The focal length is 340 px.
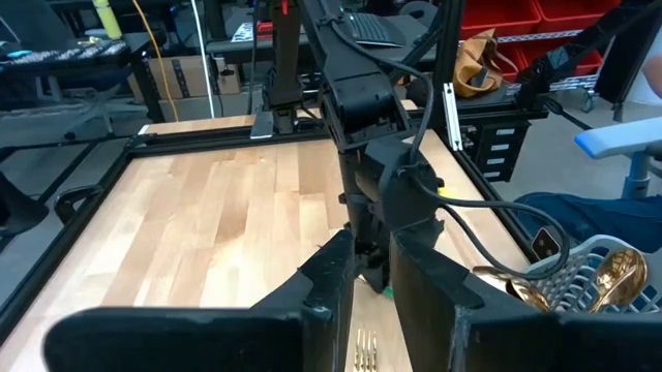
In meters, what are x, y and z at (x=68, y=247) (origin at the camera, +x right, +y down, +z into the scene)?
(-0.439, 0.096, 0.548)

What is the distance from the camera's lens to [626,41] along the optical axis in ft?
7.59

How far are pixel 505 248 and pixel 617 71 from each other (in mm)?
2732

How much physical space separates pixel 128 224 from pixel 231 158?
24.8 centimetres

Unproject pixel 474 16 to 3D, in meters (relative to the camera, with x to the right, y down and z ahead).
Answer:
(0.922, -1.142, 2.183)

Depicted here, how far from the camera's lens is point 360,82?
1.149 ft

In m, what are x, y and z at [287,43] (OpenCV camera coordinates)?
(-0.080, -0.247, 0.566)

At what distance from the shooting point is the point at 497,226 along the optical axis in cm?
54.1

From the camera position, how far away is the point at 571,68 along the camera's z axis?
0.73 m

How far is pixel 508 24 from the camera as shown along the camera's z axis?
2150 mm

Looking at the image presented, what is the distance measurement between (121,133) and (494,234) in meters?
3.26

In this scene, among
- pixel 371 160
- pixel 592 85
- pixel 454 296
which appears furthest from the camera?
pixel 592 85

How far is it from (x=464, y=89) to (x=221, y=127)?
1185mm

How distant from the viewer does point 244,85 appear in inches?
134.85

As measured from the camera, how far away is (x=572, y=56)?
700mm

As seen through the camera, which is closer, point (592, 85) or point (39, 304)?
point (39, 304)

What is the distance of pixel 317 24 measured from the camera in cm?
37.7

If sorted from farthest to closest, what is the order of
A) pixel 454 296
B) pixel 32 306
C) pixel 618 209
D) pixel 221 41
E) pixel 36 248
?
pixel 36 248
pixel 221 41
pixel 618 209
pixel 32 306
pixel 454 296

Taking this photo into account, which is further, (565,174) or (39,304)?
(565,174)

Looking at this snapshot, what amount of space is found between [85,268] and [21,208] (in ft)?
6.72

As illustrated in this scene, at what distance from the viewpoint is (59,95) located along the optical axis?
2.62m

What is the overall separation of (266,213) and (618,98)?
2.94 m

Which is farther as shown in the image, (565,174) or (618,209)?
(565,174)
